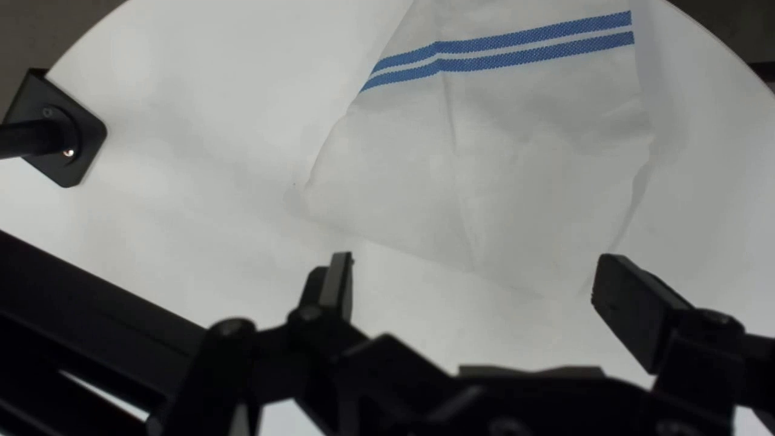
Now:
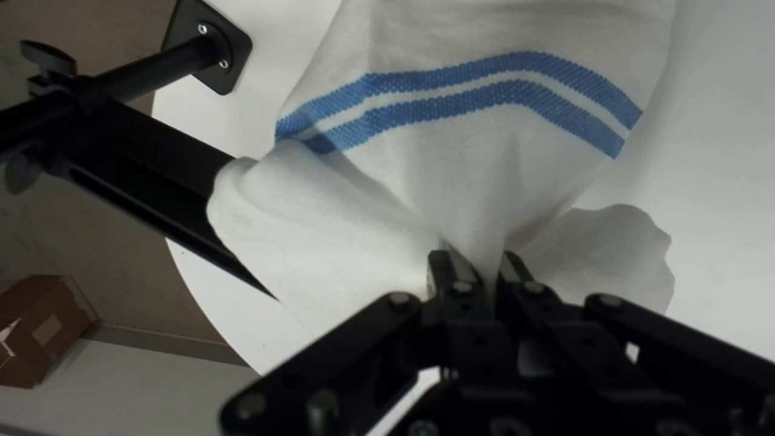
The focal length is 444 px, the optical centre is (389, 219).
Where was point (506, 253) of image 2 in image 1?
moved
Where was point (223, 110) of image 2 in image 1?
[66, 207]
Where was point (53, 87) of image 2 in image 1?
out of view
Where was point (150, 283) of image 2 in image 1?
out of view
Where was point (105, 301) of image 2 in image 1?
out of view
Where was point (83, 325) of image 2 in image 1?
out of view
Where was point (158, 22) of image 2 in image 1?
hidden
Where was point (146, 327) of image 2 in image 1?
out of view
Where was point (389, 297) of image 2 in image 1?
on the gripper
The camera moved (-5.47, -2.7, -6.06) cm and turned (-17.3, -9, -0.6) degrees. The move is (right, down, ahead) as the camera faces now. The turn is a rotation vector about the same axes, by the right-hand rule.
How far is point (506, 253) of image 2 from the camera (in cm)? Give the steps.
Same point in image 1: it moved, so can't triangulate
Depth by eye ≈ 15.7 cm
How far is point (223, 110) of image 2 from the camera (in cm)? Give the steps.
Same point in image 1: (66, 207)
Lens distortion: small
Without the rotation = (66, 207) rotated by (17.3, 9, 0.6) degrees = (150, 72)
Shift in x = 150 - 223 = -73 px
Pixels from centre = 150 - 389 = -239 px
Depth = (focal length * move right - pixels from centre * move ahead) / shift = (444 * (-5.47) - (-239) * (-6.06)) / (-73) = (-2428.68 - 1448.34) / (-73) = -3877.02 / (-73) = 53.1 cm
